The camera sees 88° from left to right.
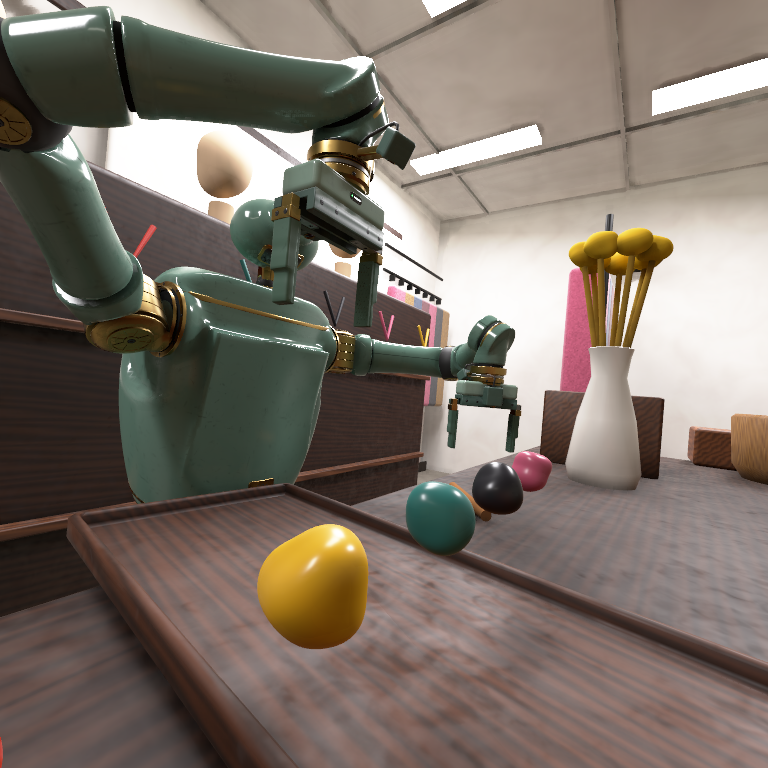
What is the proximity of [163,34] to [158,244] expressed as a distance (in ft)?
3.76

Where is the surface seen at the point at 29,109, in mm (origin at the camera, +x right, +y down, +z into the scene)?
(-279, -216, 313)

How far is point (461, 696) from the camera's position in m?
0.27

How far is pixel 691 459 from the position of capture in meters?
1.74

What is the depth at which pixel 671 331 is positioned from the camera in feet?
12.77

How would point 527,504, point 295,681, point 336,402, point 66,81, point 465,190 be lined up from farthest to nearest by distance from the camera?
point 465,190, point 336,402, point 527,504, point 66,81, point 295,681

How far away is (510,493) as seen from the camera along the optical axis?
372mm

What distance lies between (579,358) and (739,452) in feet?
5.13

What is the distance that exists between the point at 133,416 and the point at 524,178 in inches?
177.98

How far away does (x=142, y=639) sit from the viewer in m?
0.30

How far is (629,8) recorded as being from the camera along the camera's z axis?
2.29 m

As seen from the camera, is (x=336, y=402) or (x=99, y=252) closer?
(x=99, y=252)

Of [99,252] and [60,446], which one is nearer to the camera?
[99,252]

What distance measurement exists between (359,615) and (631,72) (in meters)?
3.80

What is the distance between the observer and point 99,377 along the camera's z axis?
118.9cm

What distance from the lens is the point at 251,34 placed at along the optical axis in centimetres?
267.9

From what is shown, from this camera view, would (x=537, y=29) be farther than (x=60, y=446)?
Yes

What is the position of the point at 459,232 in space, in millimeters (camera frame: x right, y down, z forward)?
(991, -1989, 5211)

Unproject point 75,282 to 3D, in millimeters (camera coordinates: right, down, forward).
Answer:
(-369, -121, 475)

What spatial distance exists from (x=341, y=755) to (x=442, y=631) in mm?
141

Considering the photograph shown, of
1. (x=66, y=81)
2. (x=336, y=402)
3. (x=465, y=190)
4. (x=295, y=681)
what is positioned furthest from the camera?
(x=465, y=190)

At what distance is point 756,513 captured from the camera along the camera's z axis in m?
0.91

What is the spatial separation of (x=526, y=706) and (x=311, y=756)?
0.467 ft
